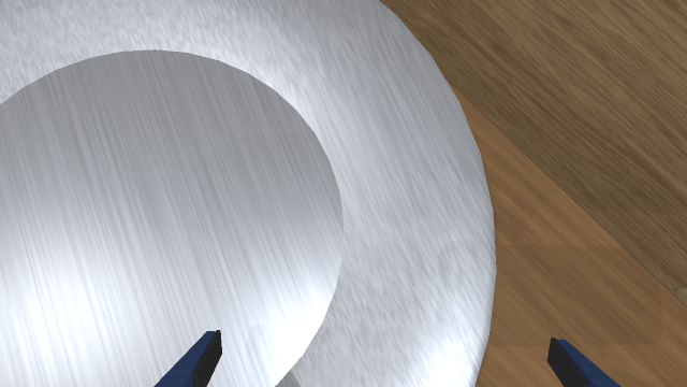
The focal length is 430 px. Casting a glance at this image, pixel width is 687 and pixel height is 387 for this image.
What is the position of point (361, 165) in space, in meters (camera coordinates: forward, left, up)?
(0.171, -0.007, 0.011)

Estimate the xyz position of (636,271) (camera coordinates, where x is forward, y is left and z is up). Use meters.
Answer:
(0.182, -0.124, -0.033)

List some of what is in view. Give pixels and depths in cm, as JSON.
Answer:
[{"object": "plate", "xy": [236, 197], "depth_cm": 16.5}]

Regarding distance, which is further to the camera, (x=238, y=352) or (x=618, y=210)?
(x=618, y=210)

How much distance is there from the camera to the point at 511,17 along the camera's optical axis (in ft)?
1.95

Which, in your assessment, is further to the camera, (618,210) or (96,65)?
(618,210)

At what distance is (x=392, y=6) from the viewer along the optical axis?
2.514ft

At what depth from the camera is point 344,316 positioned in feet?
0.52

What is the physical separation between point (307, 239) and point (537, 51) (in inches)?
22.24

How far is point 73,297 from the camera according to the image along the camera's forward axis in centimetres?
15.0

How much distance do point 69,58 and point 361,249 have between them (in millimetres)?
137

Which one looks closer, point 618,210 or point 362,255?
point 362,255

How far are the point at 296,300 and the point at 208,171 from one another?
60 mm

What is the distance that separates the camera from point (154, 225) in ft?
0.52

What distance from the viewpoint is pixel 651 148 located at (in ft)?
1.89

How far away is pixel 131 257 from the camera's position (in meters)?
0.15

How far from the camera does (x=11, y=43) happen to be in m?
0.17

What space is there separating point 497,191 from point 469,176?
0.089 feet
